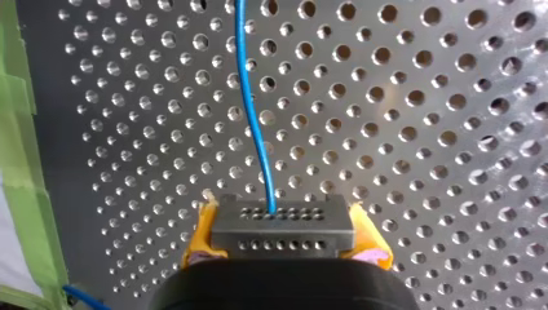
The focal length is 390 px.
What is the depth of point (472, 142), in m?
0.206
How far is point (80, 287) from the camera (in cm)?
34.6
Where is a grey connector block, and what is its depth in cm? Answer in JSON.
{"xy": [306, 231], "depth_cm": 11.6}
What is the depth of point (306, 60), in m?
0.210
